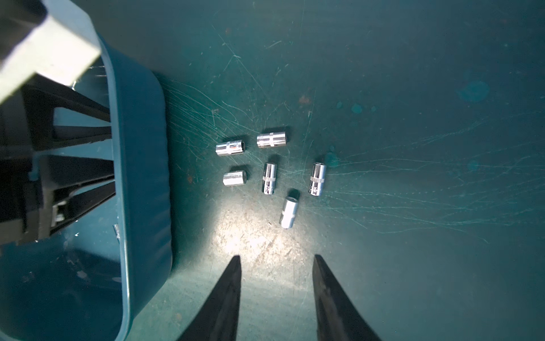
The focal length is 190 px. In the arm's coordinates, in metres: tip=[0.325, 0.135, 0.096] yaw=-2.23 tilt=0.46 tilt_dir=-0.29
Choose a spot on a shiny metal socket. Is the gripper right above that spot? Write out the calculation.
Shiny metal socket: at (318, 169)
Going straight down, the gripper lands at: (287, 222)
Offset right in the picture ~ 0.026 m
Offset up in the picture ~ 0.044 m
Picture right, in the arm's axes = (cos(yaw), sin(yaw)) = (cos(-2.23), sin(-2.23)) = (-0.612, -0.790)
Picture up, in the arm's axes = (-sin(yaw), cos(yaw)) = (0.790, -0.612)
Move = offset right * picture right + offset up * picture up = 0.026 * (-0.612, -0.790) + 0.044 * (0.790, -0.612) = (0.019, -0.047) m
Goal = tip + move = (0.325, 0.135) + (0.019, -0.047) = (0.344, 0.088) m
Length of the move = sqrt(0.019**2 + (-0.047)**2) = 0.051 m
Lined up (within 0.02 m)? 0.051 >= 0.02, so no
